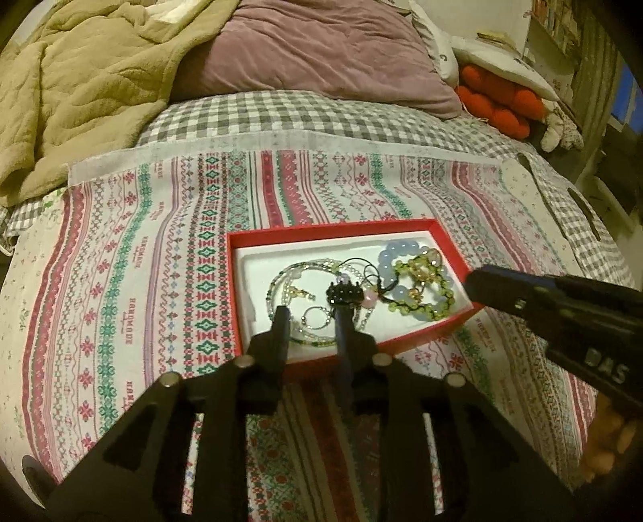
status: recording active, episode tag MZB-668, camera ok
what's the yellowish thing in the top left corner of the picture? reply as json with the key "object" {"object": "quilted blanket"}
The point at (228, 123) and the spot at (498, 100): which one is nearer to the camera? point at (228, 123)
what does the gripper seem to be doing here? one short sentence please it seems to be picking up or putting down jewellery at the box.
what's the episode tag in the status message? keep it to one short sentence the episode tag is MZB-668.
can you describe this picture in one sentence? a black gripper reaches over a red-rimmed box of beaded bracelets sitting on a patterned cloth on a bed, with bedding and plush toys behind.
